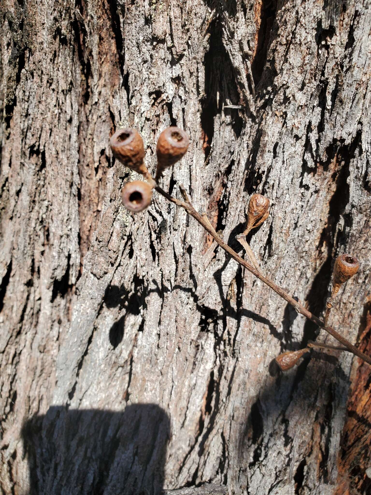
Guess how far the cluster of three gum nuts located at (136,162) is from the lens. Answer in metres. A rough figure will do. Answer in JSON. -> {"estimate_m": 0.10}
Please report the distance between the lens and the eucalyptus gum nut located at (170,148). Answer in metres. A rough figure will do. Answer in JSON. -> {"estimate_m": 0.10}
What's the depth to the gum nut with dark opening located at (128,148) (metres)? A rough figure will do. Answer in JSON. -> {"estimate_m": 0.10}
Give me the depth of the point at (303,32). Answer in metres. A rough figure will do. Answer in JSON. -> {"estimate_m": 0.14}
Give me the direct distance from the cluster of three gum nuts located at (136,162) to the point at (303,32). Answer in metres. A rough figure will do. Answer in JSON. -> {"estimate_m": 0.09}
Does the point at (330,63) sit beyond the 0.2 m mark from the camera? Answer in JSON. -> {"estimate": false}
